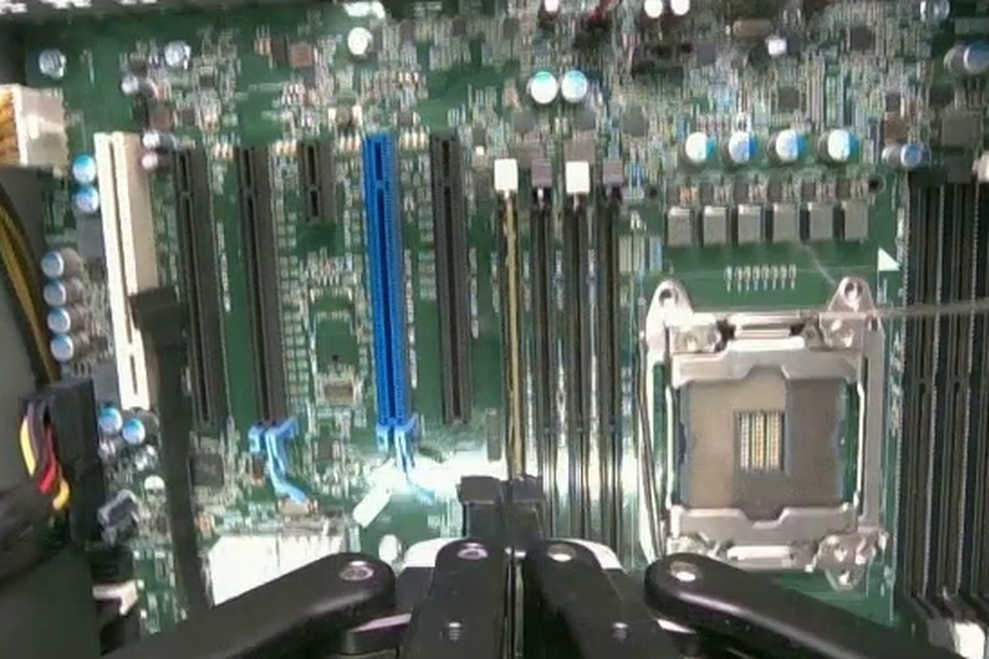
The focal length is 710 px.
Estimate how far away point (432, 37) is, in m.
0.222
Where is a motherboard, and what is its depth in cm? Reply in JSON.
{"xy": [549, 230], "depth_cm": 22.3}
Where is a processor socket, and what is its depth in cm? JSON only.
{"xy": [766, 398], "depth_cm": 22.5}
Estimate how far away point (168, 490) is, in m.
0.235
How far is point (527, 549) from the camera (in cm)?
11.6
